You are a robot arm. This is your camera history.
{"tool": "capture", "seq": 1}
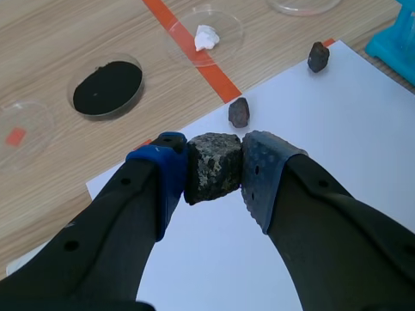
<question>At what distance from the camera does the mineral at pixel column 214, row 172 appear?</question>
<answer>0.141 meters</answer>
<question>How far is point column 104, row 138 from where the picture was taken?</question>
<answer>0.343 meters</answer>
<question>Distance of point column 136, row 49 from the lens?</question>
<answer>0.400 meters</answer>
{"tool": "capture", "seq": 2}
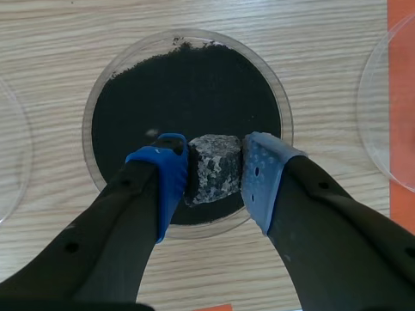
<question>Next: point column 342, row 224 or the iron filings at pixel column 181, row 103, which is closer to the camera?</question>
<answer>Point column 342, row 224</answer>
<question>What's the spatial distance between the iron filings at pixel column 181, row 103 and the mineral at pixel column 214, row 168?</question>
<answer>0.038 meters</answer>
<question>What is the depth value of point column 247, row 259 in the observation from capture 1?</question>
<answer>0.266 meters</answer>
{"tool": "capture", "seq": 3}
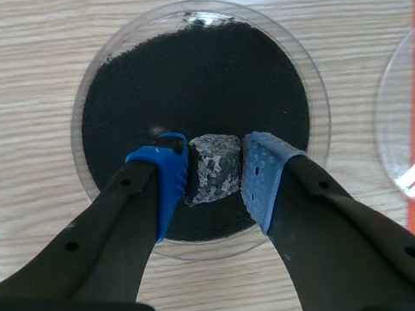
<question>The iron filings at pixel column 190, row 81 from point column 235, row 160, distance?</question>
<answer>0.043 meters</answer>
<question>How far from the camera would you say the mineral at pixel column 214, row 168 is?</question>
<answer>0.146 meters</answer>
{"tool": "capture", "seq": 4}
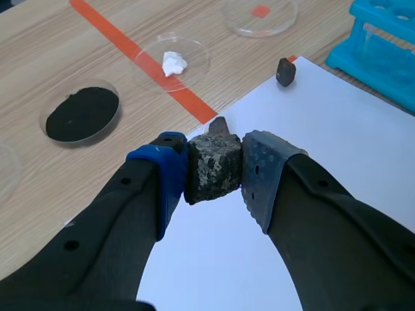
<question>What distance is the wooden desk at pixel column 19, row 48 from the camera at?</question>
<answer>0.439 meters</answer>
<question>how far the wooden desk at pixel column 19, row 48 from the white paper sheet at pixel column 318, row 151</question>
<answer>0.405 meters</answer>
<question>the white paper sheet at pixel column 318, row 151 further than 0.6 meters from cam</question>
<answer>Nope</answer>
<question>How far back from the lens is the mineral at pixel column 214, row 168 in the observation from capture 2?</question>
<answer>0.140 meters</answer>
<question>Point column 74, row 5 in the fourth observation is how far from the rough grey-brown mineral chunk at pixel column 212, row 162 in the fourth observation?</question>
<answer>0.461 meters</answer>
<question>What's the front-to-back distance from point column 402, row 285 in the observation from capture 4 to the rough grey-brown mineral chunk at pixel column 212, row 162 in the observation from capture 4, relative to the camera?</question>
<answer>0.066 meters</answer>
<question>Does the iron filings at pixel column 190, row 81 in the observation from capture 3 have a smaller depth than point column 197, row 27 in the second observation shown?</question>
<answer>Yep</answer>
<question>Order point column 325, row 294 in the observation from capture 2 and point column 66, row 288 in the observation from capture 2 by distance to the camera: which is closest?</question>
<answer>Point column 66, row 288 in the observation from capture 2</answer>
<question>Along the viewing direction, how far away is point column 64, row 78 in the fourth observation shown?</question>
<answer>0.397 meters</answer>
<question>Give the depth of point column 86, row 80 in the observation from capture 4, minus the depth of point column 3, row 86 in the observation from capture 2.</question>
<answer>0.243 meters</answer>
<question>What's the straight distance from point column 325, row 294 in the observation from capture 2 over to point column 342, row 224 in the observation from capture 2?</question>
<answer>0.023 meters</answer>
